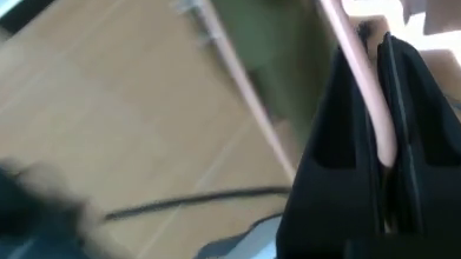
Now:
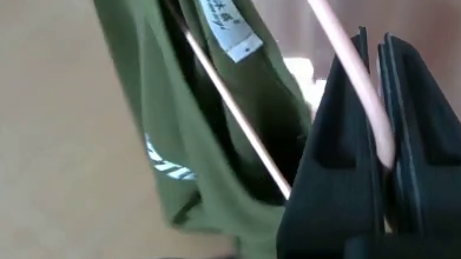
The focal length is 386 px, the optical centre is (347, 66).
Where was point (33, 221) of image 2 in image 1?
[166, 154]
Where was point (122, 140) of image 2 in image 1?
[230, 84]
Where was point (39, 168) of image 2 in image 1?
[165, 110]
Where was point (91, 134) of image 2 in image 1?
[204, 80]
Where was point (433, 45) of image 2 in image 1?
out of view
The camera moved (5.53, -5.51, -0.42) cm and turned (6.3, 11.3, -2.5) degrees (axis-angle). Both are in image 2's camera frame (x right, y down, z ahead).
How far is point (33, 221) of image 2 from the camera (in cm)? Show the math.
In image 1: (166, 154)
Lens distortion: too large to triangulate
Depth by eye ≈ 106.9 cm
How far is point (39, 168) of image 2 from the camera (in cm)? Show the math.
In image 1: (165, 110)
Lens distortion: too large to triangulate
Depth by eye ≈ 114.5 cm
